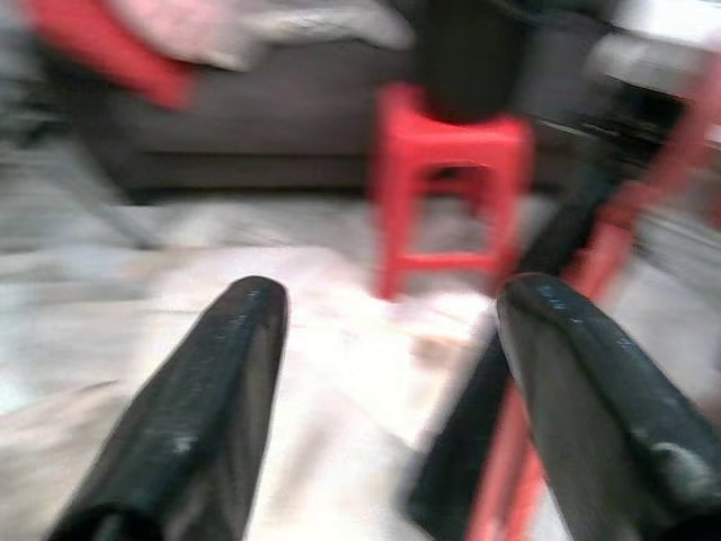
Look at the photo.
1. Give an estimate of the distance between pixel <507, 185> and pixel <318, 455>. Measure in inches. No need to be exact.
roughly 26 inches
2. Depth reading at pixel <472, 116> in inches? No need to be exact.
roughly 36 inches
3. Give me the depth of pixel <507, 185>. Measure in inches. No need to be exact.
roughly 38 inches
